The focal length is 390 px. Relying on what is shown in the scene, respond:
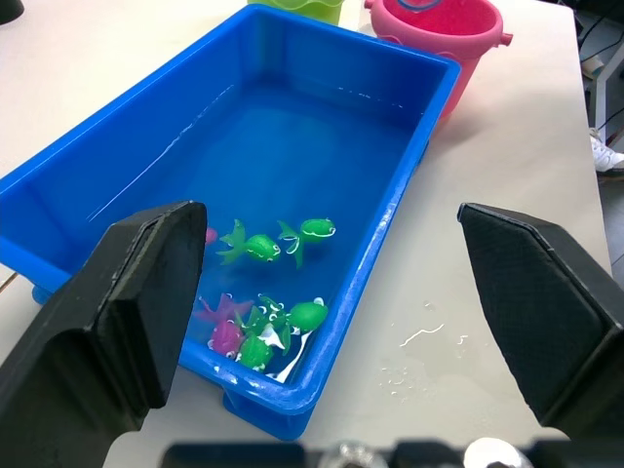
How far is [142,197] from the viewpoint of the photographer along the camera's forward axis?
0.277m

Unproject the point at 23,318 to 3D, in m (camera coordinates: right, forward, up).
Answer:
(-0.176, 0.229, -0.052)

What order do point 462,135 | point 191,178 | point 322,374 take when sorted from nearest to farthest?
point 322,374 → point 191,178 → point 462,135

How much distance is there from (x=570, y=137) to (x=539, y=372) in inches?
16.71

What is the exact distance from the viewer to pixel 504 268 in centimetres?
7.9

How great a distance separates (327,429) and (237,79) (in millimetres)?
299

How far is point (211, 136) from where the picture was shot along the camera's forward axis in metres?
0.332

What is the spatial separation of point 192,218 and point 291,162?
0.236 meters

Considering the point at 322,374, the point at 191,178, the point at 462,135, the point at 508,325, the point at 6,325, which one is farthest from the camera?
the point at 462,135

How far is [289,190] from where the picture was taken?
29.5cm

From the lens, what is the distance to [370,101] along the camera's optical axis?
1.142 ft

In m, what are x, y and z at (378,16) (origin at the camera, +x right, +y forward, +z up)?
(0.057, 0.326, 0.186)

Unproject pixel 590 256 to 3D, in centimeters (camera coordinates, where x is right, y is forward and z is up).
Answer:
(4.8, 6.5, -0.4)

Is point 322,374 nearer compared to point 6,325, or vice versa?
point 322,374

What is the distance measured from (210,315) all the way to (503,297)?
6.99 inches

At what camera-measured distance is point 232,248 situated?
10.00 inches

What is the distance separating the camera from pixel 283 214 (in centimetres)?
27.7

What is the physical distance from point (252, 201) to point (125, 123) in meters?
0.098

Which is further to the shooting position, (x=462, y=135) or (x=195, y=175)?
(x=462, y=135)

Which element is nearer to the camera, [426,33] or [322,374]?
[322,374]

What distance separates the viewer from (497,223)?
8.2 centimetres

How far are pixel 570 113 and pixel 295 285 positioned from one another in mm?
393

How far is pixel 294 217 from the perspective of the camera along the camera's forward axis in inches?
10.84
